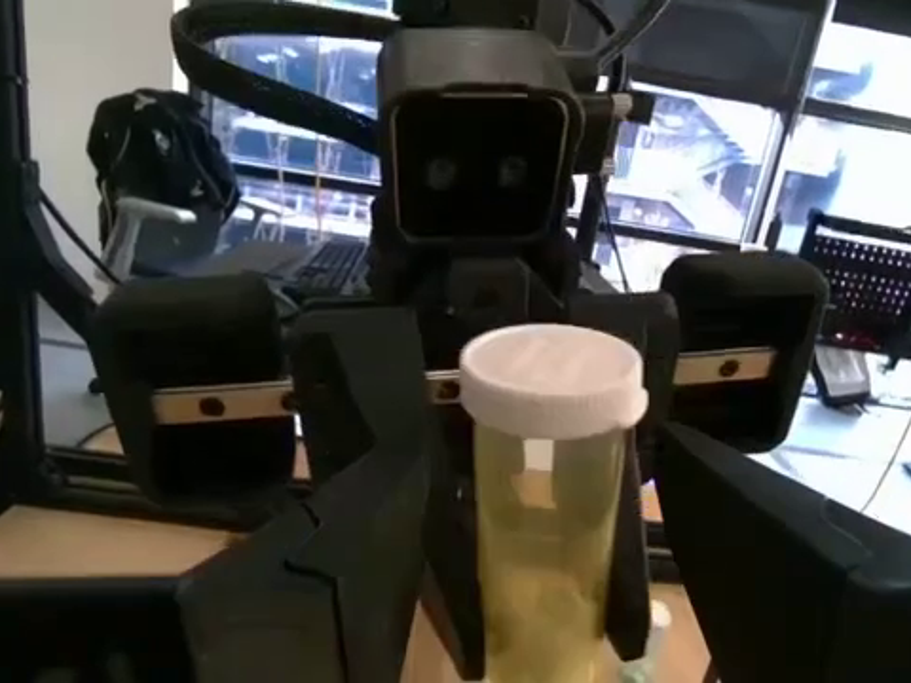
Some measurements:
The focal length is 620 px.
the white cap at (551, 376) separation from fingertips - 2.3 cm
